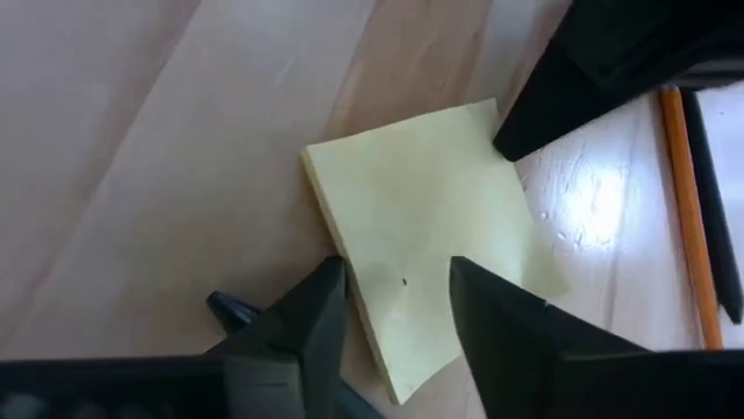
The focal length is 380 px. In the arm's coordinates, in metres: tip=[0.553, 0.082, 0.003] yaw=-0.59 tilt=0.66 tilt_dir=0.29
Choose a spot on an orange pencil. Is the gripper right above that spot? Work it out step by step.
Orange pencil: pixel (686, 199)
Where the gripper would land: (407, 275)
Offset right in the picture ≈ 0.166 m
Offset up in the picture ≈ 0.035 m
Picture right, in the arm's axes = (cos(yaw), sin(yaw)) = (cos(-0.59), sin(-0.59)) = (0.831, -0.556)
Picture up, in the arm's axes = (-sin(yaw), cos(yaw)) = (0.556, 0.831)
Move = offset right × picture right + offset up × picture up = 0.166 × (0.831, -0.556) + 0.035 × (0.556, 0.831) = (0.157, -0.063) m
New position = tip + move = (0.553, 0.082) + (0.157, -0.063) = (0.710, 0.019) m
Length of the move = √(0.157² + (-0.063)²) = 0.169 m
Lined up (within 0.02 m)? 0.169 ≥ 0.02, so no
